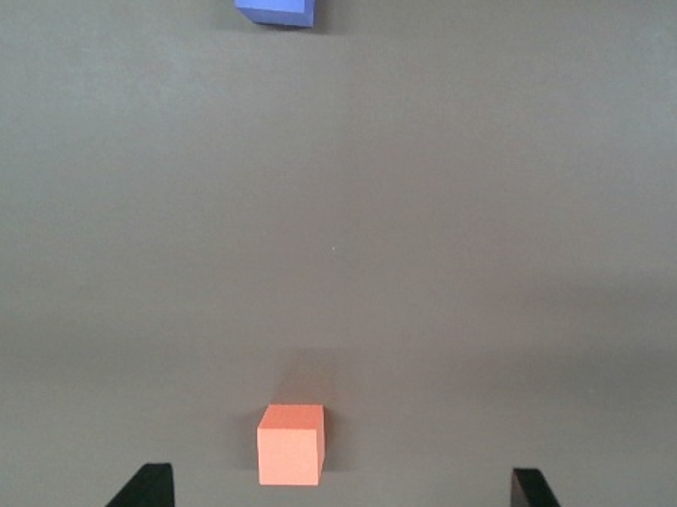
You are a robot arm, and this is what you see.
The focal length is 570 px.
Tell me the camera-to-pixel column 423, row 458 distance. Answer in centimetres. Estimated at 63 centimetres.
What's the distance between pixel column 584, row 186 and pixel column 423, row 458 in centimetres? They're about 34 centimetres apart.
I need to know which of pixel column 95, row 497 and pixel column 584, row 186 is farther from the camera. Pixel column 95, row 497.
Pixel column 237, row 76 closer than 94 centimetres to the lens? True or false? True
